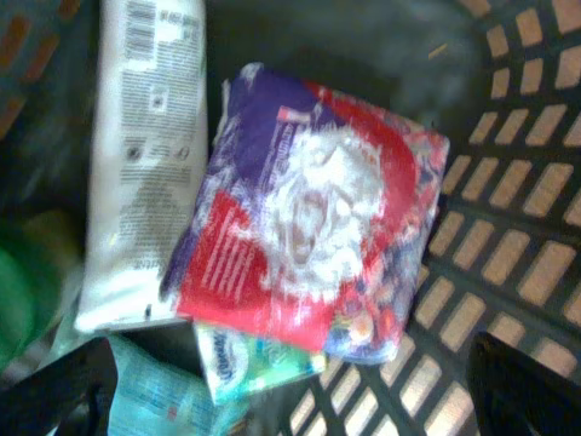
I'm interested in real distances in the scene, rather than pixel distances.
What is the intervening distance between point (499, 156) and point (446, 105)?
2.34 inches

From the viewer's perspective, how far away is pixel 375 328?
0.649 ft

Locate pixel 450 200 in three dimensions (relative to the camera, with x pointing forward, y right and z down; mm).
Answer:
(234, 96, -11)

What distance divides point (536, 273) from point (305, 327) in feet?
0.344

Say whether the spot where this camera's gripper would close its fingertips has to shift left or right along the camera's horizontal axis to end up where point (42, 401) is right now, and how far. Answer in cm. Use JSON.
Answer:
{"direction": "left", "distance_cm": 4.4}

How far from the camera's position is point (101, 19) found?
0.651 ft

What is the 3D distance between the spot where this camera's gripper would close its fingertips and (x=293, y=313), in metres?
0.097

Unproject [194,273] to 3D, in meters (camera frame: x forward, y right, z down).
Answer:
(0.187, -0.045, 0.026)

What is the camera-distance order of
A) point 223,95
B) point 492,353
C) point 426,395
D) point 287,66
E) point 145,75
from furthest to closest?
point 287,66, point 223,95, point 145,75, point 426,395, point 492,353

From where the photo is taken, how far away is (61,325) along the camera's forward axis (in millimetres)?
228

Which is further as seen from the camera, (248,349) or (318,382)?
(318,382)

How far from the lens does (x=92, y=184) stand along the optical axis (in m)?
0.208

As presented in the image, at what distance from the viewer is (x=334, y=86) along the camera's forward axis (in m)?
0.248

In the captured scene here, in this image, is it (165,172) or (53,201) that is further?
(53,201)

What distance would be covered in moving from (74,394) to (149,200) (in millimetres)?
149

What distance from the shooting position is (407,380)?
0.635 ft

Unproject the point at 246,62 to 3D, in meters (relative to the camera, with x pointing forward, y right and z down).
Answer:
(0.240, -0.027, -0.095)

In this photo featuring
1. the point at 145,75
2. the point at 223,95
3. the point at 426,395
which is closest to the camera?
the point at 426,395

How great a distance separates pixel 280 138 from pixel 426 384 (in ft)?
0.450

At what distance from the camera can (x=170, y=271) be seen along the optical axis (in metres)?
0.191

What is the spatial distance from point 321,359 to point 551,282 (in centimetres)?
13.7

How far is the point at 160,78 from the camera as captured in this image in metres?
0.203

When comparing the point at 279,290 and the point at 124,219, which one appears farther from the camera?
the point at 124,219

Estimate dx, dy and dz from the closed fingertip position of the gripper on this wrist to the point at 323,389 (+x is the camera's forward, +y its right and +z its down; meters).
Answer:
(0.153, 0.021, 0.075)

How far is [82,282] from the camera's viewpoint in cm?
21.7

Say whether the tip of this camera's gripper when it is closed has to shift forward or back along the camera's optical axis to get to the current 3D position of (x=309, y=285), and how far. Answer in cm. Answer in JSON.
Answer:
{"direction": "forward", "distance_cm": 9.7}

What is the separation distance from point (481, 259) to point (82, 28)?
24.2cm
